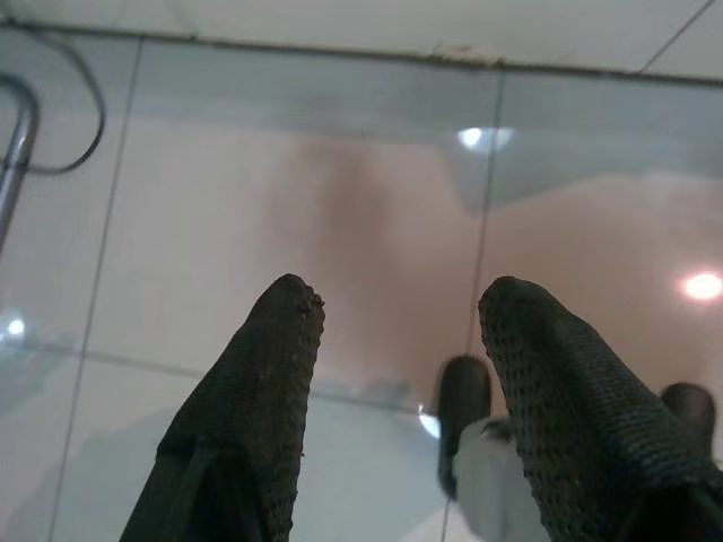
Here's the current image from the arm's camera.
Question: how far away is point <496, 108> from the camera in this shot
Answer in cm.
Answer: 66.1 cm

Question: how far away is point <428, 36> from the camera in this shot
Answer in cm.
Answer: 57.0 cm

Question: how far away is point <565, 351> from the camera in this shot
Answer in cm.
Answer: 7.0 cm

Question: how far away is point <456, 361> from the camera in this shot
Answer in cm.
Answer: 61.8 cm

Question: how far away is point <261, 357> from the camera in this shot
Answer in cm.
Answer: 7.1 cm

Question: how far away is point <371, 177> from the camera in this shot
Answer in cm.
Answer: 69.4 cm

